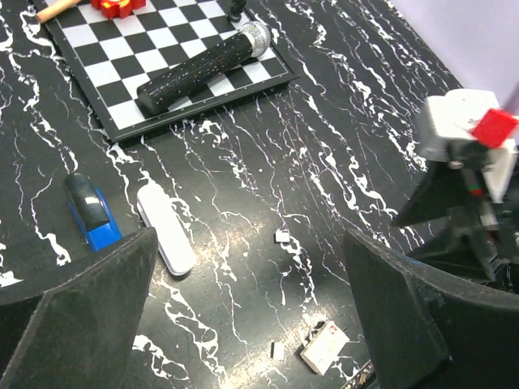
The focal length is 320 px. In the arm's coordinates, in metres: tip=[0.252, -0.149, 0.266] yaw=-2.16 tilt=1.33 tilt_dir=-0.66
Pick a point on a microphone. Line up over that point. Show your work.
Microphone: pixel (179, 81)
Spot straight below the gripper: (188, 301)
Error right in the image ≈ -0.045 m
Error up in the image ≈ 0.268 m
Image right, in the arm's axes = (cos(yaw), sin(yaw)) = (cos(-2.16), sin(-2.16)) = (-0.556, -0.831)
Image up, in the arm's axes = (-sin(yaw), cos(yaw)) = (0.831, -0.556)
Move = error right · image right + error up · image up = -0.045 · (-0.556, -0.831) + 0.268 · (0.831, -0.556) = (0.248, -0.112) m
Target = tip + move = (0.252, -0.149) + (0.248, -0.112) = (0.500, -0.261) m
Distance to move = √(0.248² + (-0.112)²) = 0.272 m
Already lined up (within 0.02 m)? 0.272 ≥ 0.02, so no
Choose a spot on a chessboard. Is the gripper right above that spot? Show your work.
Chessboard: pixel (112, 56)
Spot straight below the gripper: (188, 301)
Error right in the image ≈ -0.140 m
Error up in the image ≈ 0.318 m
Image right, in the arm's axes = (cos(yaw), sin(yaw)) = (cos(-2.16), sin(-2.16)) = (-0.556, -0.831)
Image up, in the arm's axes = (-sin(yaw), cos(yaw)) = (0.831, -0.556)
Move = error right · image right + error up · image up = -0.140 · (-0.556, -0.831) + 0.318 · (0.831, -0.556) = (0.342, -0.060) m
Target = tip + move = (0.252, -0.149) + (0.342, -0.060) = (0.594, -0.209) m
Distance to move = √(0.342² + (-0.060)²) = 0.347 m
Lined up (within 0.02 m)? 0.347 ≥ 0.02, so no
